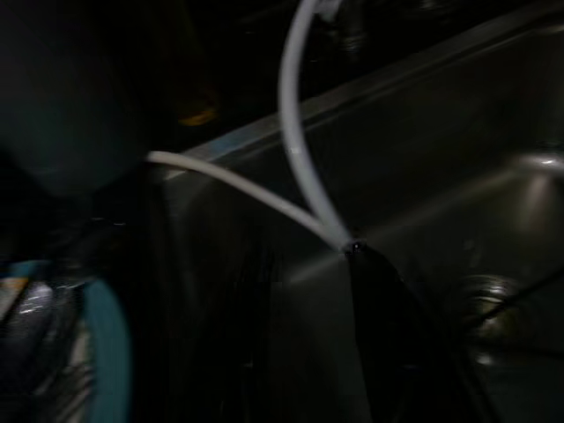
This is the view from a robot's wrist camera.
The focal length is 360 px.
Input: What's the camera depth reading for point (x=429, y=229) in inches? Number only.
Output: 18.7
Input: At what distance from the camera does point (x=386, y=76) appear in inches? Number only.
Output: 15.2
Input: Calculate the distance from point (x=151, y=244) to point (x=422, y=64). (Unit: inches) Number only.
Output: 13.2
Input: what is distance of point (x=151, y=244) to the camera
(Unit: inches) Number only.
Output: 10.4
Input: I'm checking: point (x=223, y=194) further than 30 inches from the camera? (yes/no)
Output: no
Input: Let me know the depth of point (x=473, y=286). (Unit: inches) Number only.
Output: 16.7
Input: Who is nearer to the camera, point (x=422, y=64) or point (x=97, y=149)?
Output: point (x=97, y=149)
